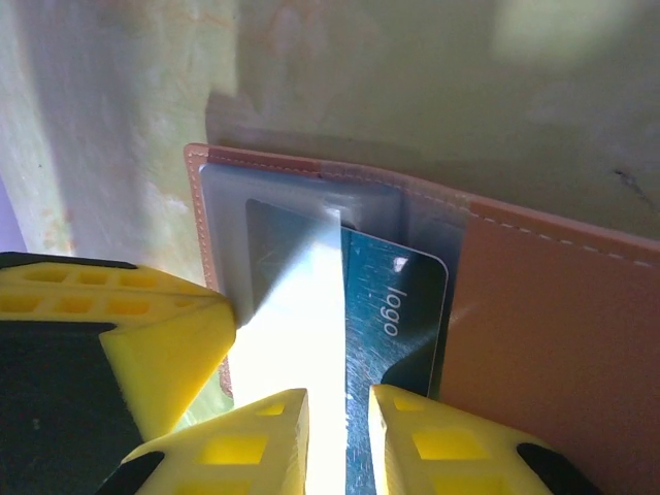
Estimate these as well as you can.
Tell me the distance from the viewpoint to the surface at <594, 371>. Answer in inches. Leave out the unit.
2.4

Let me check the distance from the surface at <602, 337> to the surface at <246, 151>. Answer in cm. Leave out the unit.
9.7

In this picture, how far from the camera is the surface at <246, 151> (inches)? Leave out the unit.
4.6

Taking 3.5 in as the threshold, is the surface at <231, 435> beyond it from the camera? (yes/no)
No.

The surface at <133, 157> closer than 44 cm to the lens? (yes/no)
Yes.

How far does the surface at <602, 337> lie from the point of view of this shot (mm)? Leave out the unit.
60

